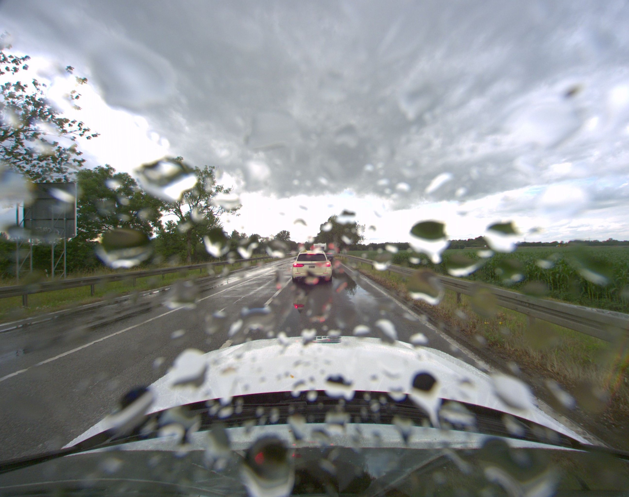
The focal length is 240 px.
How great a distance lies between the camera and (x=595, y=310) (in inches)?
309

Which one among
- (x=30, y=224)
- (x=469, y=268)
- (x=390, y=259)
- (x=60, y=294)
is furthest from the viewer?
(x=390, y=259)

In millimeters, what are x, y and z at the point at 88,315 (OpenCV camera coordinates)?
(-8200, 2389, 8385)

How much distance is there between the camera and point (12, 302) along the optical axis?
25.0ft

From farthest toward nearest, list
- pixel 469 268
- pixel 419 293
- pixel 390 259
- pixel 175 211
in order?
pixel 390 259, pixel 175 211, pixel 469 268, pixel 419 293

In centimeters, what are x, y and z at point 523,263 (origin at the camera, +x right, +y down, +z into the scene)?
(1165, 93, 1338)

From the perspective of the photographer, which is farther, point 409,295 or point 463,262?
point 463,262

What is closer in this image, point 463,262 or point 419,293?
point 419,293

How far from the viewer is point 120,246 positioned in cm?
2990

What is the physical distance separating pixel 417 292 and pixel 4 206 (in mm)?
18824

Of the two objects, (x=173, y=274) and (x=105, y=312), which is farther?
(x=173, y=274)

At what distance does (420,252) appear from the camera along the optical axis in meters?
29.7

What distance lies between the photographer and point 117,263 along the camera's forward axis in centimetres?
2914

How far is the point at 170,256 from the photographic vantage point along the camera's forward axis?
45.8 meters

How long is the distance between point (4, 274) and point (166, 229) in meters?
28.3

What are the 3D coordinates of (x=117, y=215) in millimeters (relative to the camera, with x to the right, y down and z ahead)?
(-25334, -3877, 29642)

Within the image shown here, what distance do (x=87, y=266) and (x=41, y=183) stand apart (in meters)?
19.0

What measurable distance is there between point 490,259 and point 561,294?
6.23 m

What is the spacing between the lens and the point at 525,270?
12239 mm

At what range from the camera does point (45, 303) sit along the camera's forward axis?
800 cm

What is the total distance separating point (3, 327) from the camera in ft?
17.8

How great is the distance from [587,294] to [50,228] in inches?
1039

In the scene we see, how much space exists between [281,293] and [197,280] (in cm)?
771
